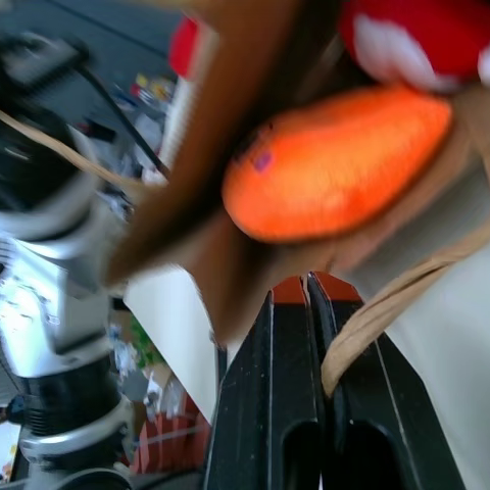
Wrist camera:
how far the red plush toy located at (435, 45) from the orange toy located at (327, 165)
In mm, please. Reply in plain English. A straight line from the red plush toy located at (435, 45) to the orange toy located at (327, 165) would be 59 mm long.
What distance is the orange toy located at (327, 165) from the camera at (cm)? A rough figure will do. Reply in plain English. The orange toy located at (327, 165) has a depth from the camera of 16 cm.
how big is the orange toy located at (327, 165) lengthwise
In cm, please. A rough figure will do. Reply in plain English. The overall length of the orange toy located at (327, 165) works out to 10 cm.
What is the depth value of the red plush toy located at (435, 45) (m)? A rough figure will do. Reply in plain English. Measured from the camera, the red plush toy located at (435, 45) is 0.15 m away.
